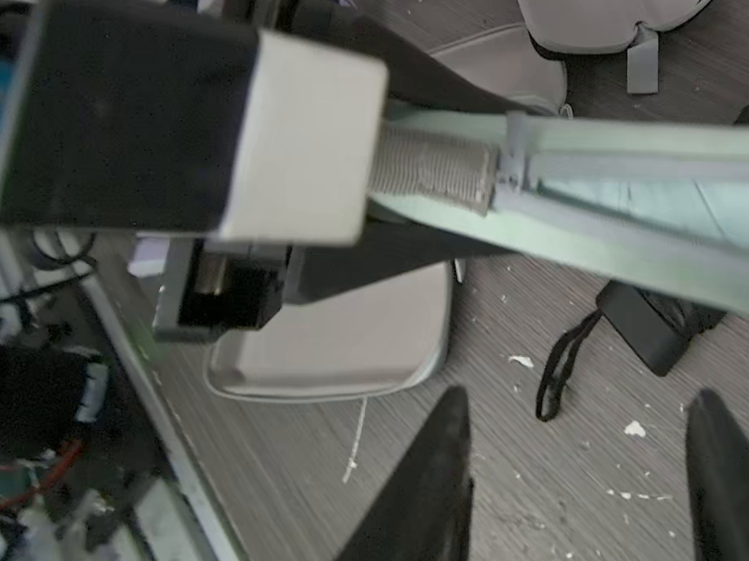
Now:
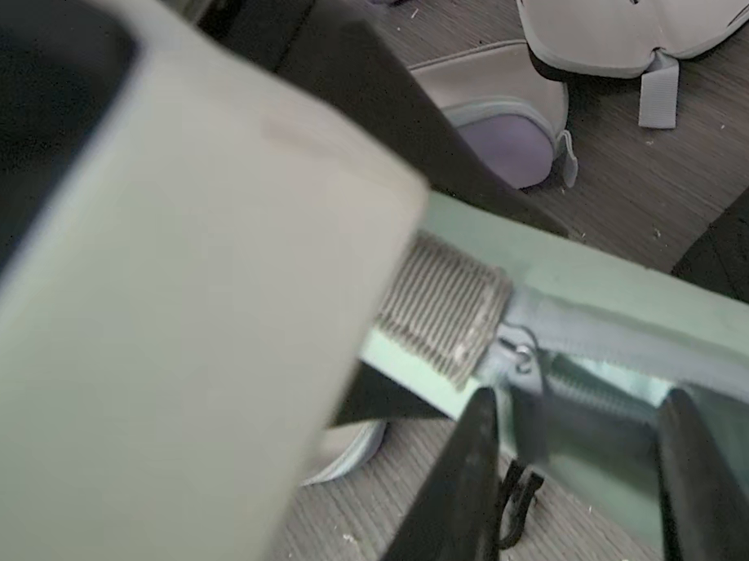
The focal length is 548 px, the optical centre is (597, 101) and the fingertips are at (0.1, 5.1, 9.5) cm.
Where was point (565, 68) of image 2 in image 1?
[562, 51]
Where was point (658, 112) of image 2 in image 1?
[643, 79]
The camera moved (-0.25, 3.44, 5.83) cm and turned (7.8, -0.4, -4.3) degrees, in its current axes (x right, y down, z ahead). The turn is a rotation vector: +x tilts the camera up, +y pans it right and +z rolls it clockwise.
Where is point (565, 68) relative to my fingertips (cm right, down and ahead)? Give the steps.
Match in image 1: (562, 51)
Lens distortion: small
Without the rotation = (562, 51) rotated by (-7.8, 0.4, 4.3) degrees = (567, 123)
Shift in y = 123 - 68 = 55 px
Pixels from centre = 123 - 101 = 22 px
Depth = (focal length · move down - pixels from centre · move ahead) / shift = (548 · 3.44 - 22 · 5.83) / 55 = (1885.12 - 128.26) / 55 = 1756.86 / 55 = 31.9 cm
Right of the camera ≈ -1.8 cm
Down from the camera ≈ -1.7 cm
Offset = (right, down, depth) - fingertips = (-1.8, -1.7, 31.9) - (0.1, 5.1, 9.5) = (-1.9, -6.8, 22.4) cm
Would the fingertips close on that exact spot? no
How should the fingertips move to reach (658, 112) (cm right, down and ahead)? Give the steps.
Match in image 1: (643, 79)
Lens distortion: small, but non-square pixels can throw off triangulation
Depth by eye ≈ 32.1 cm
Right of the camera = (x - centre x) · depth / focal length = (658 - 597) · 32.1 / 548 = 3.6 cm
Down from the camera = (y - centre y) · depth / focal length = (112 - 101) · 32.1 / 548 = 0.6 cm
Offset = (right, down, depth) - fingertips = (3.6, 0.6, 32.1) - (0.1, 5.1, 9.5) = (3.5, -4.5, 22.6) cm
Would the fingertips close on that exact spot? no
